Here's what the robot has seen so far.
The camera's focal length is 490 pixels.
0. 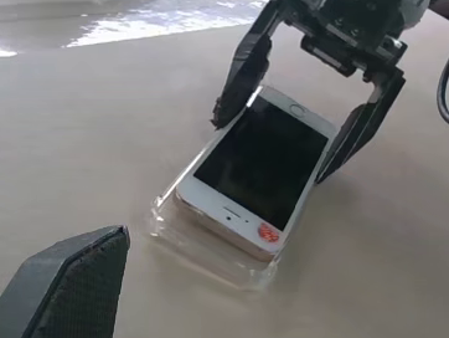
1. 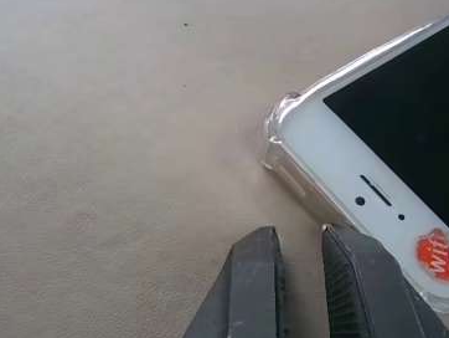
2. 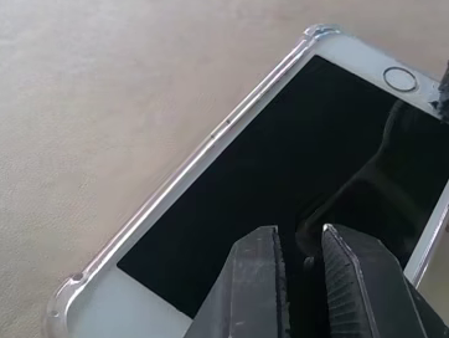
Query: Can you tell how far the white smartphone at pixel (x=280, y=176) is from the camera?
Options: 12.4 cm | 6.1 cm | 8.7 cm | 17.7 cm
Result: 12.4 cm
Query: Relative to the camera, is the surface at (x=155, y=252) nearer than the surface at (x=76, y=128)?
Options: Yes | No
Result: Yes
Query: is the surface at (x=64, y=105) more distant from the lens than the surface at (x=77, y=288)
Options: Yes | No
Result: Yes
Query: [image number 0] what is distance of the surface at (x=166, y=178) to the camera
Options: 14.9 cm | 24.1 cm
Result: 24.1 cm
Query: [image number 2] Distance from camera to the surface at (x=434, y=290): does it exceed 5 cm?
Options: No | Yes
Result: Yes
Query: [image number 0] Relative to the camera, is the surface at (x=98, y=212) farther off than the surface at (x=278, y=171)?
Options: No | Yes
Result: No
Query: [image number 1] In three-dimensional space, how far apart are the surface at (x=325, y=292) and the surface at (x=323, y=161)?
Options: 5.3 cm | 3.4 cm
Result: 3.4 cm
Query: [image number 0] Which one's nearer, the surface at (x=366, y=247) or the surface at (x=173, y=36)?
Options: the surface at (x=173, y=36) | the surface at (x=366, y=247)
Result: the surface at (x=366, y=247)
